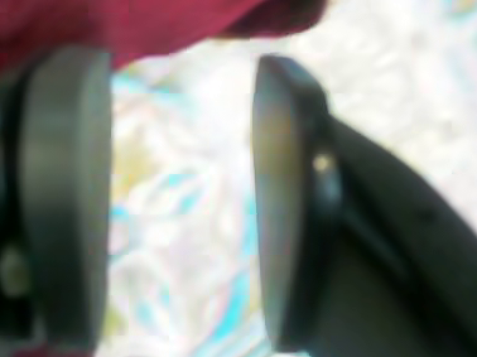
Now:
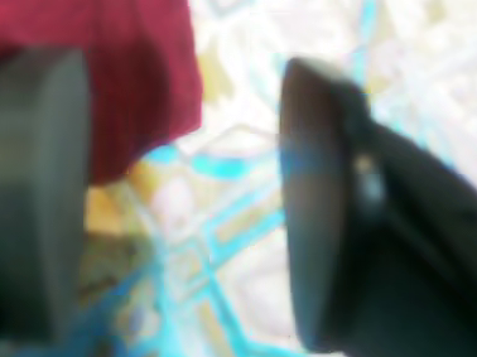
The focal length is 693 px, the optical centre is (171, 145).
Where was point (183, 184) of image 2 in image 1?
out of view
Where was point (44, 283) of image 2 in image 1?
on the gripper
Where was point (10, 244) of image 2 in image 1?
on the gripper
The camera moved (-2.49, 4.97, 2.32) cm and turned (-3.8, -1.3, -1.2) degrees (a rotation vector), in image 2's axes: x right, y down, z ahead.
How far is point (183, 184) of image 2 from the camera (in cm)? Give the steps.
Match in image 1: out of view, so can't triangulate
Estimated depth ≈ 16.2 cm
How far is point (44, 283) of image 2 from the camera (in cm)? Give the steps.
Match in image 1: it moves with the camera, so can't triangulate
Estimated depth ≈ 8.9 cm
